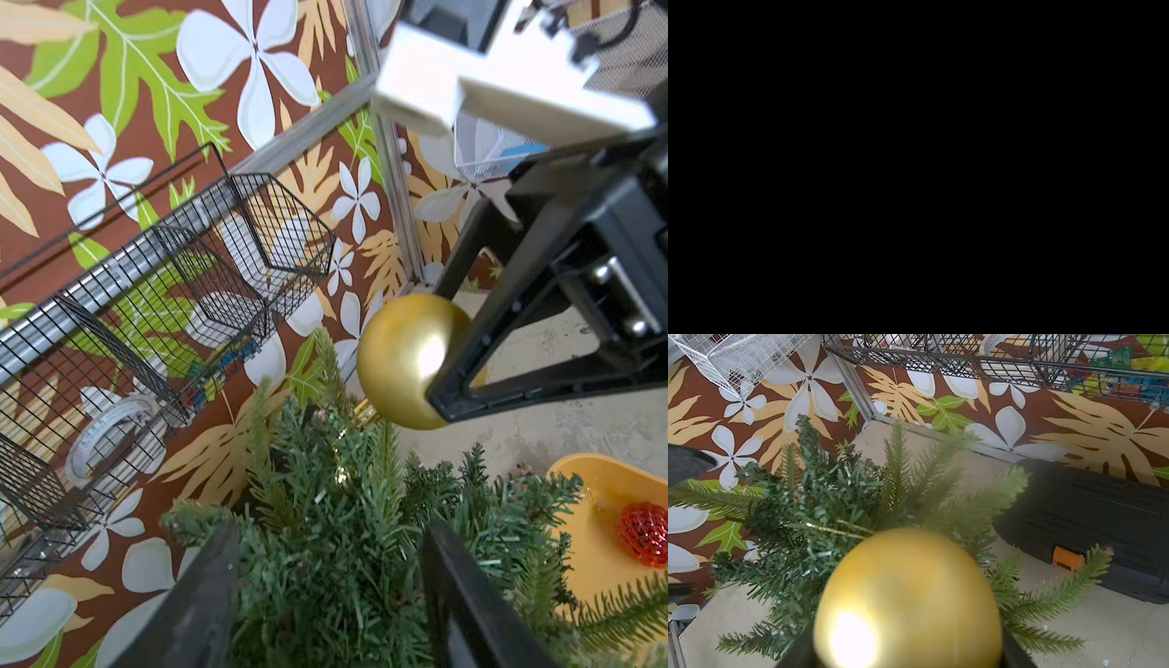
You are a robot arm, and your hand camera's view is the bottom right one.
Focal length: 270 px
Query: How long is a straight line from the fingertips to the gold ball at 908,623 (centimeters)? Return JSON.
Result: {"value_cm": 3.4}
